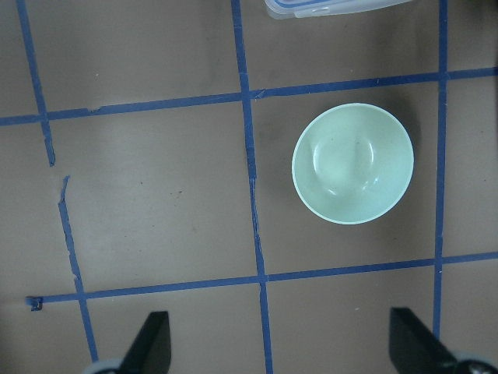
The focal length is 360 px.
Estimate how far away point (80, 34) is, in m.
0.419
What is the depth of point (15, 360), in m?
0.514
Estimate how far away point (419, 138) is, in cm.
45.3
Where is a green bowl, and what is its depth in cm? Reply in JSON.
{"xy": [353, 156], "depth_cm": 45.2}
